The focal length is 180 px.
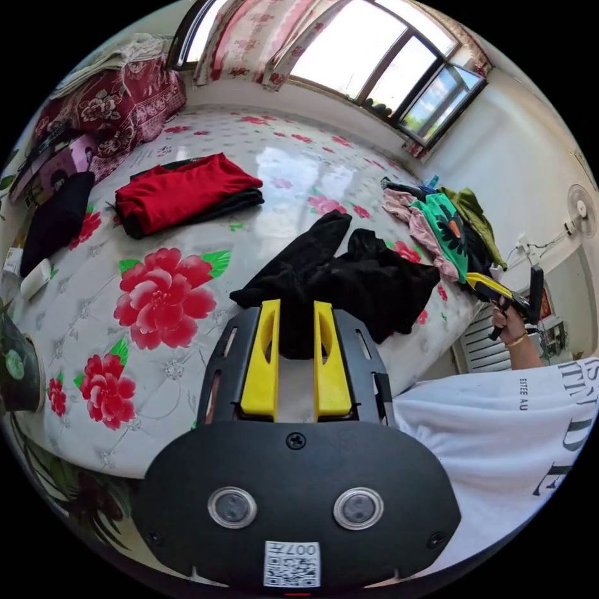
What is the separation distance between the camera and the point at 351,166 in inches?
36.47

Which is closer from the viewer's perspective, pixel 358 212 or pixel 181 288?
pixel 181 288

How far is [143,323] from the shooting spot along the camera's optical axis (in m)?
0.244

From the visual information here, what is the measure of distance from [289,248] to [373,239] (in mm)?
316

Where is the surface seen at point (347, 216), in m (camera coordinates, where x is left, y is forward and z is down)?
(-0.161, 0.557, -0.279)

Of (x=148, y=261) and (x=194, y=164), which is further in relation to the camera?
(x=194, y=164)

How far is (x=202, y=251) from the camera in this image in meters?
0.343

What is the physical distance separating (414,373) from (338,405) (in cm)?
49.3

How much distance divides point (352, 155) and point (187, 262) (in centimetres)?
143.7

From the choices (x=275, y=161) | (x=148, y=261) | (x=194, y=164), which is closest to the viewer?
(x=148, y=261)

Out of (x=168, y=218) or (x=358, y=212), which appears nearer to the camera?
(x=168, y=218)

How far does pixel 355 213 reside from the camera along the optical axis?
0.631m

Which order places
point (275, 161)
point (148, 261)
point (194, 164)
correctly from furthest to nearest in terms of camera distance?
point (275, 161), point (194, 164), point (148, 261)

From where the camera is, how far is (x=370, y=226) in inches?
24.64

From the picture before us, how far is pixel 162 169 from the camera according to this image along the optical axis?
0.354 metres

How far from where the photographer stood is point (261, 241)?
411 mm

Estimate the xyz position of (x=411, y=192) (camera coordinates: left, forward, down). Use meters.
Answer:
(-0.711, 0.880, -0.681)

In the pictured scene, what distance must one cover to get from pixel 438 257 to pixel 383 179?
0.619 metres

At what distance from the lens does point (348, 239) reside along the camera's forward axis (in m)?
0.537

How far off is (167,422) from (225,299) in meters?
0.243

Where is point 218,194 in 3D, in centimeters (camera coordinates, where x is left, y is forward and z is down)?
(20.4, 38.2, -26.8)

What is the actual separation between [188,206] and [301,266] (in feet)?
0.993

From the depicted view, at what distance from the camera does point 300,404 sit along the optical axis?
0.282 metres
